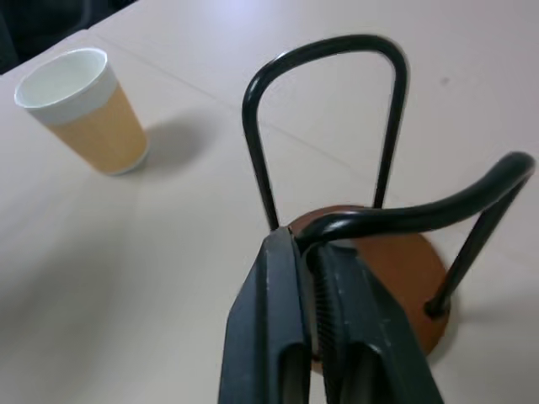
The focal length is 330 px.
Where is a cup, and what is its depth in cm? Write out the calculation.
Position in the image: (102, 138)
Edge pixels: (52, 60), (106, 174)
Size in pixels = sqrt((106 - 52)^2 + (174 - 60)^2) = 126 px
Real size: about 10.5 cm
Depth = focal length * real size / size in pixels = 330 * 10.5 / 126 = 27.5 cm
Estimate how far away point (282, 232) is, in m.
0.085
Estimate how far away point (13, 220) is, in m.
0.292
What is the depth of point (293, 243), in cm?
8.0
